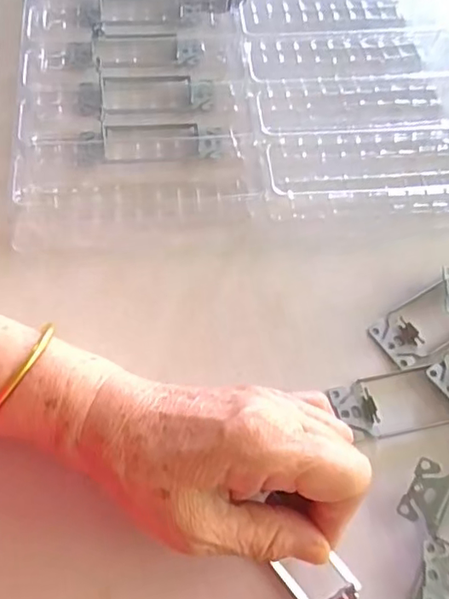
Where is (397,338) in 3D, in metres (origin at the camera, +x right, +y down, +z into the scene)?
(0.107, 0.024, 0.352)

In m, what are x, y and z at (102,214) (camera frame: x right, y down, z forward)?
(-0.086, -0.060, 0.389)

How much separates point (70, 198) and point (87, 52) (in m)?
0.14

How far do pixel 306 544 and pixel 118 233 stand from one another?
0.23m

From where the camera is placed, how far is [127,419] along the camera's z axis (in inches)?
9.95

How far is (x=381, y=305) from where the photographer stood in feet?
1.20

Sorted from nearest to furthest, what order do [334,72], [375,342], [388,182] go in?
[375,342], [388,182], [334,72]

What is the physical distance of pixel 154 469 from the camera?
0.788 ft

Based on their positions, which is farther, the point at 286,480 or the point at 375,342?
the point at 375,342

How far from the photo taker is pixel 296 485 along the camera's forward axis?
23.7cm

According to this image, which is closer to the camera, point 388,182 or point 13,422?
point 13,422

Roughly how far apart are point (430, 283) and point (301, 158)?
0.425ft

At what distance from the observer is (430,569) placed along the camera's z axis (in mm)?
286

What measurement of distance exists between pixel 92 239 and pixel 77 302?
0.05 meters

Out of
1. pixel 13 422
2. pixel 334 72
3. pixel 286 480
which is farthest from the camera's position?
pixel 334 72

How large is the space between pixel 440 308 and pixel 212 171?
181 millimetres

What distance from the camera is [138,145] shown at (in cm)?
41.1

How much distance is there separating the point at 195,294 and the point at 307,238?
0.289 feet

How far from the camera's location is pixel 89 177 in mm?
399

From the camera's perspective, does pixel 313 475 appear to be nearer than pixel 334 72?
Yes

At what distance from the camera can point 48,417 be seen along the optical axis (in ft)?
0.86

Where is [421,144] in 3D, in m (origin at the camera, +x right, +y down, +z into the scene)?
(0.147, -0.116, 0.427)

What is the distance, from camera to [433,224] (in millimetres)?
399
